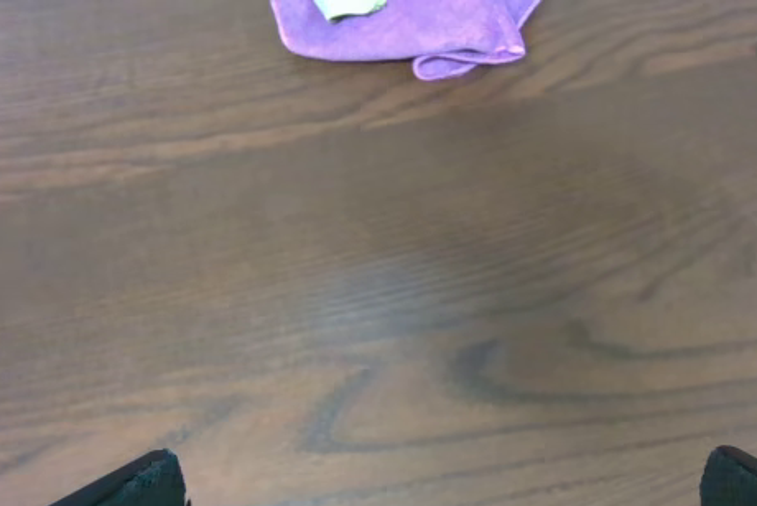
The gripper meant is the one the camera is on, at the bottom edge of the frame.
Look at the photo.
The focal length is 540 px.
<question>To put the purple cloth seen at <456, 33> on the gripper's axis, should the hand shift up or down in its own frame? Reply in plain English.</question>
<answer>In the gripper's own frame, the vertical direction toward the purple cloth seen at <456, 33> is up.</answer>
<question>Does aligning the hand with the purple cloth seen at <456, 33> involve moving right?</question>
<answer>yep</answer>
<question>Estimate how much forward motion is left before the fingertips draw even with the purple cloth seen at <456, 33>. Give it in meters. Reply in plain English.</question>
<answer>The remaining forward travel before the fingers are even with the purple cloth seen at <456, 33> is 0.35 m.</answer>
